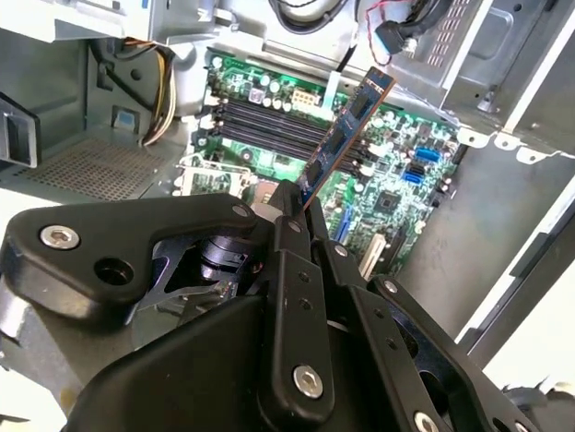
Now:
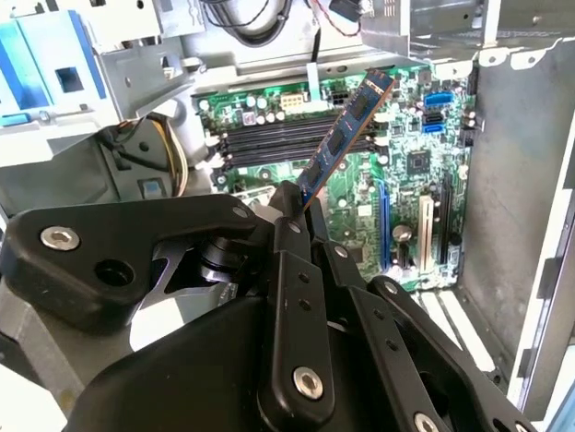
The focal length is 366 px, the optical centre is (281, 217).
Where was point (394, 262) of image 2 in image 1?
hidden
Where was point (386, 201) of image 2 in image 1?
[346, 226]
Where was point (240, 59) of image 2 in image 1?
[269, 35]
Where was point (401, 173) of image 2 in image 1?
[368, 205]
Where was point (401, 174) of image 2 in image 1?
[368, 207]
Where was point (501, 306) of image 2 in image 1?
hidden
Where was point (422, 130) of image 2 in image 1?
[402, 176]
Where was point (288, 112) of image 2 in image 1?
[295, 106]
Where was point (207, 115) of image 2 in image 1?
[216, 74]
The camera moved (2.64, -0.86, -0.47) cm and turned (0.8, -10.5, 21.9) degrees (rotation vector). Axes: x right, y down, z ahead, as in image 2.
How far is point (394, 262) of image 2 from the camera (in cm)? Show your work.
Match in image 1: hidden, so can't triangulate
Depth ≈ 39.6 cm
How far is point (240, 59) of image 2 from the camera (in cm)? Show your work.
Match in image 1: (269, 35)
Lens distortion: small
Corrected for the turn = (269, 35) rotated by (-0.8, 10.5, -21.9) degrees = (269, 47)
Parallax in x = 269 - 240 = 29 px
Pixels from centre = 269 - 281 = -12 px
Depth = (focal length · move right - pixels from centre · move ahead) / parallax = (366 · 2.64 - (-12) · (-0.47)) / 29 = (966.24 - 5.64) / 29 = 960.6 / 29 = 33.1 cm
